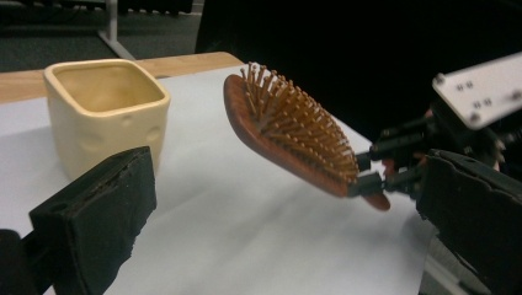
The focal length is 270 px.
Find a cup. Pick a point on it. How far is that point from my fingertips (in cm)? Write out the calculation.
Where the fingertips would meet: at (283, 165), depth ≈ 11.4 cm
Cup: at (107, 98), depth ≈ 28.1 cm
Forward = object depth − fingertip depth = 28.1 − 11.4 = 16.7 cm
Right of the fingertips ≈ -17.2 cm
Down from the fingertips ≈ -5.9 cm
Straight-line distance = √(forward² + right² + down²) = √(16.7² + (-17.2)² + (-5.9)²) = 24.7 cm
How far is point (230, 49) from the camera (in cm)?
154.7
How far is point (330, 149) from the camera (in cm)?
22.7
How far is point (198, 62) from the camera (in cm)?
60.4
